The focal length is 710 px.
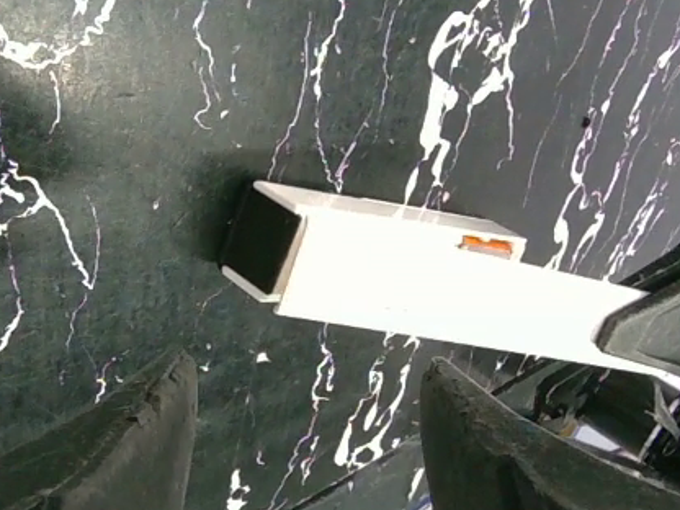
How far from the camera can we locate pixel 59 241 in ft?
0.542

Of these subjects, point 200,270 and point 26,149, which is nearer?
point 26,149

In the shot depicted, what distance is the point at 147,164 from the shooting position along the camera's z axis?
0.174 metres

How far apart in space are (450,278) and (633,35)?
202 millimetres

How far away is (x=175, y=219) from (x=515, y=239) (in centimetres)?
15.9

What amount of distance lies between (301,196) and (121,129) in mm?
57

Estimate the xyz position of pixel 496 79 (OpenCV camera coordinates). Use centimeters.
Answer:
(5.8, -6.6, 27.0)

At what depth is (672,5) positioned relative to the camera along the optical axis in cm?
35.6

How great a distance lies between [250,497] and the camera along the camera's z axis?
0.932 ft

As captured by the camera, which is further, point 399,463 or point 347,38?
point 399,463

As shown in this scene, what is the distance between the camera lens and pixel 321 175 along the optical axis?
224 mm

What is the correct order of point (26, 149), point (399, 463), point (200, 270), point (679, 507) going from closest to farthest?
1. point (679, 507)
2. point (26, 149)
3. point (200, 270)
4. point (399, 463)

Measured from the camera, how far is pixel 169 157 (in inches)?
7.00

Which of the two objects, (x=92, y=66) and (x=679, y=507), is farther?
(x=92, y=66)

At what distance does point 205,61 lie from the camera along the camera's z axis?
17.2 cm

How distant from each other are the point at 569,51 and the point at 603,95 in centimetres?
5.6

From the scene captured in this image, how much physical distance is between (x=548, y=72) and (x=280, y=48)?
150 millimetres

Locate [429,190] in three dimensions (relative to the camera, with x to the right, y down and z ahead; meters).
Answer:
(0.034, -0.024, 0.272)

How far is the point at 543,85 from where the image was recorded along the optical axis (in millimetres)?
299

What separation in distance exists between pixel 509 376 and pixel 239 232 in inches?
11.20

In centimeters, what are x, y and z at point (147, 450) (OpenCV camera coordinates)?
(-2.9, 2.9, 10.4)

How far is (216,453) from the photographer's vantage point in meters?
0.253

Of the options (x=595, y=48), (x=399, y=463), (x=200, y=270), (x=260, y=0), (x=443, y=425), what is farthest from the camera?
(x=399, y=463)
